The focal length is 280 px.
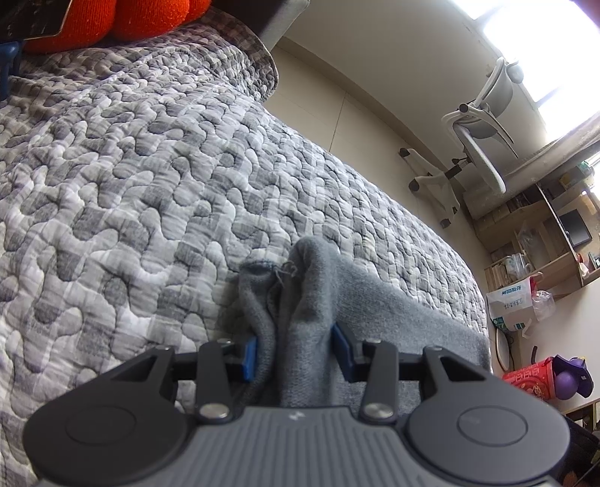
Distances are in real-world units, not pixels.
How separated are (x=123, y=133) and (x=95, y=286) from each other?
0.118 metres

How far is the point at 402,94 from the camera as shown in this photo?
5.384 feet

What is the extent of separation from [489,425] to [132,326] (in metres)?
0.151

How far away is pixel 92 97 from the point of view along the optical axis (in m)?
0.155

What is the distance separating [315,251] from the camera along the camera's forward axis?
142mm

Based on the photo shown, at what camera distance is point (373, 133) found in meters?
1.567

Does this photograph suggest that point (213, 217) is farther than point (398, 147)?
No

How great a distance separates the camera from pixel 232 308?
16.4 centimetres

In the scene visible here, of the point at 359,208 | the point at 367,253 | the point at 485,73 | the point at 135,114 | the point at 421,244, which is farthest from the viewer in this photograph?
the point at 485,73

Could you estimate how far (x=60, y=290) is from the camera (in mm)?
105

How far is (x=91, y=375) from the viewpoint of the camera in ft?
0.328

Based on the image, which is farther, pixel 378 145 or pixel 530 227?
pixel 530 227

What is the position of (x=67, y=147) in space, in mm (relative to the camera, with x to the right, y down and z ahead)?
(-159, -81, 134)

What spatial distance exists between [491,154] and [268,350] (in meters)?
2.333

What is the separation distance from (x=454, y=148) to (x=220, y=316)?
7.572ft

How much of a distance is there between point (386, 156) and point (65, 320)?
1.678 meters

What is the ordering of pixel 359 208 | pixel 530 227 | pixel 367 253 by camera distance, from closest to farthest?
1. pixel 367 253
2. pixel 359 208
3. pixel 530 227

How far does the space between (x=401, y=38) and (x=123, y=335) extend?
2.103m

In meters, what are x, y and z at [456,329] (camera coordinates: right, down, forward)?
(0.143, 0.059, 0.216)

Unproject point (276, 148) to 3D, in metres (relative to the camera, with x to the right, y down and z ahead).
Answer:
(-0.019, -0.112, 0.257)

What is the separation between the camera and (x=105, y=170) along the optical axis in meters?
0.144

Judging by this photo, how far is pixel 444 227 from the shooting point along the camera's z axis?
5.008ft

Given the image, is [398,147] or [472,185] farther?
[472,185]
